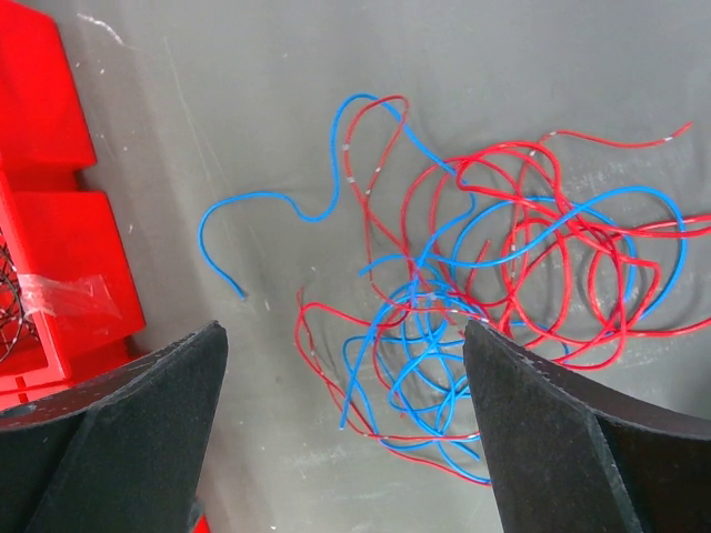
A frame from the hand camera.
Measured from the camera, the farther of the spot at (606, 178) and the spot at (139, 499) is the spot at (606, 178).
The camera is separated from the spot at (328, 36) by twenty-five centimetres.
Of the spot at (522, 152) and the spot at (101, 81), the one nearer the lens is the spot at (522, 152).
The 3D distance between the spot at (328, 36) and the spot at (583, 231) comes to eighteen centimetres.
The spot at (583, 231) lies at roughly twenty-three centimetres from the camera.
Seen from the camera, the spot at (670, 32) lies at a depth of twenty centimetres.
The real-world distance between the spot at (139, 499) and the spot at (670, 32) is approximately twenty-seven centimetres.
